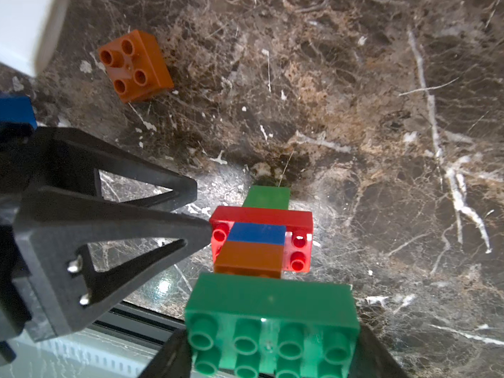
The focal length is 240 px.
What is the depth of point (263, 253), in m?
0.118
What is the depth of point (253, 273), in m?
0.110
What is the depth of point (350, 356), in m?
0.083
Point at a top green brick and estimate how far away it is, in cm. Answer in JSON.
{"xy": [272, 310], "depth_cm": 8.8}
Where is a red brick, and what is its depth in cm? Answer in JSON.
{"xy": [261, 215], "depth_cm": 14.9}
